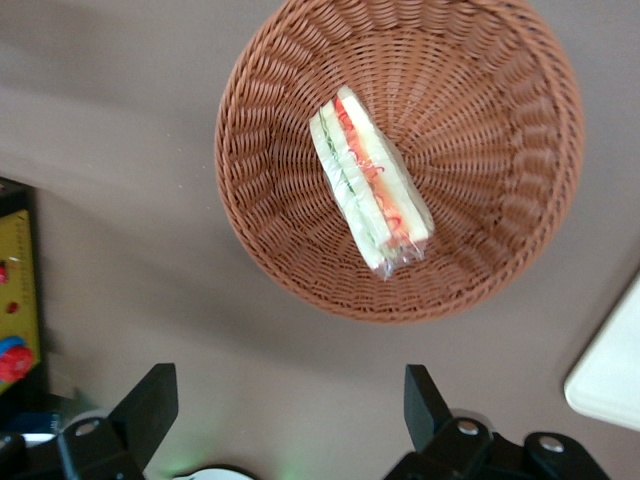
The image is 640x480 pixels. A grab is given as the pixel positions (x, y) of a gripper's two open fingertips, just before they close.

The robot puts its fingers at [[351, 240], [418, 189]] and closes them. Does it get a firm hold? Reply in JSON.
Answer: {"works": true}

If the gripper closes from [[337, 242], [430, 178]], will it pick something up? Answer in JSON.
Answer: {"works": true}

